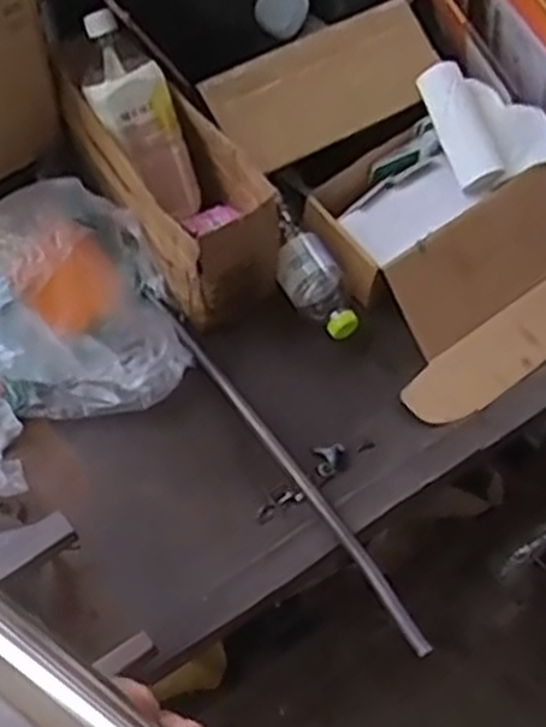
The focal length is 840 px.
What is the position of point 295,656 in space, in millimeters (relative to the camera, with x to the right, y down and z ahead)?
(41, 539, 1473)

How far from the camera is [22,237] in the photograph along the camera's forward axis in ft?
2.702

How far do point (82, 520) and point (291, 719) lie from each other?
0.796 m

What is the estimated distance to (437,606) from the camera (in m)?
1.480

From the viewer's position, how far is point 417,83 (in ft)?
3.362

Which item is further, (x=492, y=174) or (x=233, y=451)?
(x=492, y=174)

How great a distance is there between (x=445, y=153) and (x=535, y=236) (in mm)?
143

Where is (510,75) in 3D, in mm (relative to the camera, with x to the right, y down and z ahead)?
(289, -342, 1130)

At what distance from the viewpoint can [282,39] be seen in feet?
3.404

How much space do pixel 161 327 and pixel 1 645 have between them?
0.675m

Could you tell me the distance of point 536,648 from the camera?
1.438 m

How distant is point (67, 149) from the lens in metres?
1.066

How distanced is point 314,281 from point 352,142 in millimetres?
201

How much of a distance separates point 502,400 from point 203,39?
525 mm

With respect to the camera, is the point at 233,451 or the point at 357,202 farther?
the point at 357,202

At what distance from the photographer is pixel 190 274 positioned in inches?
34.87

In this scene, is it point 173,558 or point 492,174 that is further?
point 492,174

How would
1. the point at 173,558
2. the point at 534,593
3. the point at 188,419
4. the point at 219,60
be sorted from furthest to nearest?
the point at 534,593 > the point at 219,60 > the point at 188,419 > the point at 173,558

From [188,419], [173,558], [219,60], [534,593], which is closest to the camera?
[173,558]

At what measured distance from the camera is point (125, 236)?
912 millimetres

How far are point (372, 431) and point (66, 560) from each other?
354 millimetres

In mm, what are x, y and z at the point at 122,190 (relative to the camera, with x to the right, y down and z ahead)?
(-157, -172, 909)

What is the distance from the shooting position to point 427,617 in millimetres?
1479
